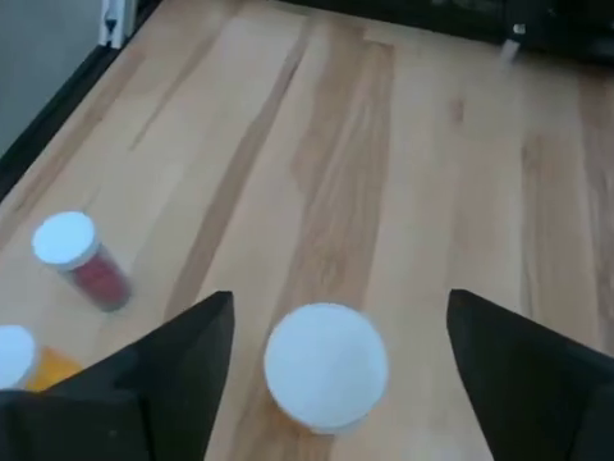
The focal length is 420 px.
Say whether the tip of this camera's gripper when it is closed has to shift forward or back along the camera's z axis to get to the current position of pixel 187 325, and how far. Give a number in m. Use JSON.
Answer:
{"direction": "back", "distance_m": 0.027}

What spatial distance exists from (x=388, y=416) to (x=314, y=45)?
29.2 cm

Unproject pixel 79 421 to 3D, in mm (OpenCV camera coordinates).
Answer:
(-26, 22, 46)

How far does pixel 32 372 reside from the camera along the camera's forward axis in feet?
0.488

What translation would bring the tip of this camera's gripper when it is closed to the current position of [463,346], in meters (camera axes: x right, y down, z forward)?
(0.028, 0.007, -0.017)

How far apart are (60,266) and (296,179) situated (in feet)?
0.498

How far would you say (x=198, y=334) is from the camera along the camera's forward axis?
0.080 meters

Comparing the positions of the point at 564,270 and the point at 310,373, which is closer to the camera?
the point at 310,373

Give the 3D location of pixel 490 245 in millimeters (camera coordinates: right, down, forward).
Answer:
(114, 9, 261)

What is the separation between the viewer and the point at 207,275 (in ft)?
0.775

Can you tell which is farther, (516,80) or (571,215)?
(516,80)

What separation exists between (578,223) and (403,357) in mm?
154

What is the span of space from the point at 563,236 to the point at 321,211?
0.507 feet

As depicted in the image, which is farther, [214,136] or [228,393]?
[214,136]

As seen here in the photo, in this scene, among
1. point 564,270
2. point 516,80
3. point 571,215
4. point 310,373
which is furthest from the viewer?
point 516,80

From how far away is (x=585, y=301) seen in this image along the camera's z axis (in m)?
0.246

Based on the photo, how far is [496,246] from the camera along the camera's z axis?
0.261 m

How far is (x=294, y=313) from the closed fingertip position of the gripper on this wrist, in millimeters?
52

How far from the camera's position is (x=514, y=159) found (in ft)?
0.982

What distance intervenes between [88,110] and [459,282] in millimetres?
280

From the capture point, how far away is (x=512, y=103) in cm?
33.1

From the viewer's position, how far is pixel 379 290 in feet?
0.788

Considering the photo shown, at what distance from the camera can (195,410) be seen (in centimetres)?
7.9

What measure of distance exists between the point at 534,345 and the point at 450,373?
0.530 ft

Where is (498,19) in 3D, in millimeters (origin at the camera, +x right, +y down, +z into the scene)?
(164, -180, 360)

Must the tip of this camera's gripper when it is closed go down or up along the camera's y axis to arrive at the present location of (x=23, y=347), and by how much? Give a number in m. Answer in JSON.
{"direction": "down", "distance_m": 0.024}

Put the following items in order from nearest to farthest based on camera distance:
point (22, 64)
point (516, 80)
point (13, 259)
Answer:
point (13, 259), point (516, 80), point (22, 64)
